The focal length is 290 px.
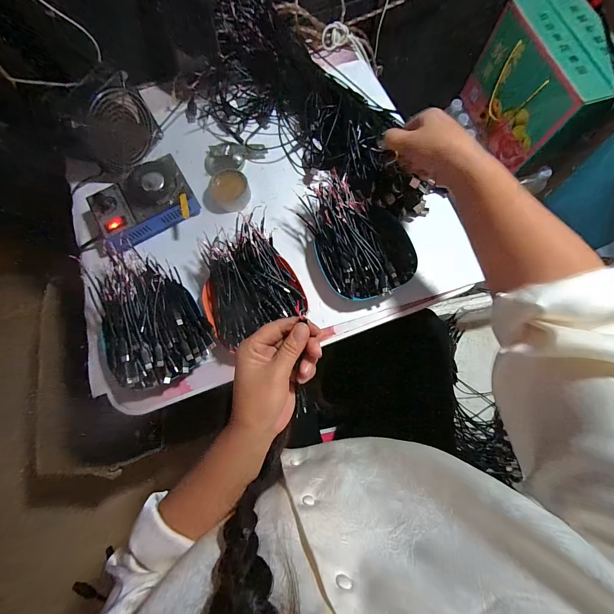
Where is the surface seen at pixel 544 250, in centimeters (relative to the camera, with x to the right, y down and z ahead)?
(22.0, -5.3, 26.5)

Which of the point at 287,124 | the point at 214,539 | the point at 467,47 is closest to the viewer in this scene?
the point at 214,539

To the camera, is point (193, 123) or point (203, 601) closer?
point (203, 601)

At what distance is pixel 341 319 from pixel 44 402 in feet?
2.359

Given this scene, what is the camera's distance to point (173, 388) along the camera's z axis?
409 mm

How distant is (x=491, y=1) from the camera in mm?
688

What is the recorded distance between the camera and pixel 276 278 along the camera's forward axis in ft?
1.309

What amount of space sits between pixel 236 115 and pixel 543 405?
0.603m

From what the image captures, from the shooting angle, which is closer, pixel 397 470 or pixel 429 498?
pixel 429 498

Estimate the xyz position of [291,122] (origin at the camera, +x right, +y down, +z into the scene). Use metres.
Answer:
(-0.028, -0.340, 0.526)

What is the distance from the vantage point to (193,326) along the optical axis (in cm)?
39.3

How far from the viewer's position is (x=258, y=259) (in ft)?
1.306

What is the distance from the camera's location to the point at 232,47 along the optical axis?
50.1 cm

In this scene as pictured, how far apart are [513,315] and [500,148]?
74.7cm

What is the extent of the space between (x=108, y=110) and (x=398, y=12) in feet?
2.387

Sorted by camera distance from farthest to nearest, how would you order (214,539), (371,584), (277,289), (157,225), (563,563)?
(157,225) → (277,289) → (214,539) → (371,584) → (563,563)

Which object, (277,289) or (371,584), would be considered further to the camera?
(277,289)

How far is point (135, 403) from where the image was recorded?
398mm

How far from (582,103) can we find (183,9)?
0.756 metres

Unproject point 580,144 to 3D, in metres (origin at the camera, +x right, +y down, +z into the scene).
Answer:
(0.680, -0.403, 0.710)

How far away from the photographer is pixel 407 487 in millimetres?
266

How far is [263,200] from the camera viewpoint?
0.484m

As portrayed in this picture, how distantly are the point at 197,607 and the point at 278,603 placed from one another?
6.0cm
